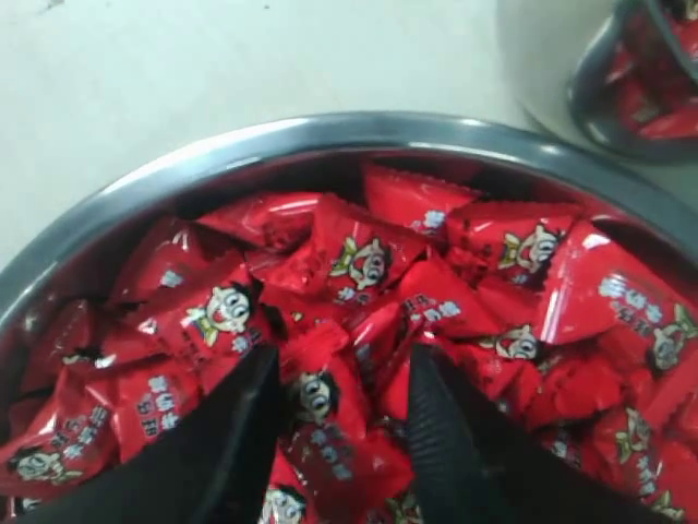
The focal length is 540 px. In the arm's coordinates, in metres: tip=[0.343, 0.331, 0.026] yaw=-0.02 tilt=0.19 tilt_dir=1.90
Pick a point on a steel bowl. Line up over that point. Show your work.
Steel bowl: at (165, 168)
Spot straight below the gripper: (344, 381)
Gap right in the image: about -0.040 m
Gap up in the image: about 0.045 m
Image right, in the arm's axes = (cos(yaw), sin(yaw)) = (cos(-0.02), sin(-0.02)) = (1.000, -0.020)
Image up, in the arm's axes = (-sin(yaw), cos(yaw)) = (0.020, 1.000)
Move = gap right * image right + gap up * image up = -0.040 * (1.000, -0.020) + 0.045 * (0.020, 1.000) = (-0.039, 0.046) m
New position = tip + move = (0.343, 0.331) + (-0.039, 0.046) = (0.304, 0.377) m
Distance to move = sqrt((-0.039)^2 + 0.046^2) = 0.060 m
Lined up to begin with (within 0.02 m)? 0.060 >= 0.02, so no
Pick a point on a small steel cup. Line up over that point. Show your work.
Small steel cup: at (594, 82)
Spot straight below the gripper: (344, 381)
Gap right in the image: about 0.046 m
Gap up in the image: about 0.064 m
Image right, in the arm's axes = (cos(yaw), sin(yaw)) = (cos(-0.02), sin(-0.02)) = (1.000, -0.020)
Image up, in the arm's axes = (-sin(yaw), cos(yaw)) = (0.020, 1.000)
Move = gap right * image right + gap up * image up = 0.046 * (1.000, -0.020) + 0.064 * (0.020, 1.000) = (0.047, 0.063) m
New position = tip + move = (0.343, 0.331) + (0.047, 0.063) = (0.390, 0.394) m
Distance to move = sqrt(0.047^2 + 0.063^2) = 0.079 m
Lined up to begin with (within 0.02 m)? 0.079 >= 0.02, so no
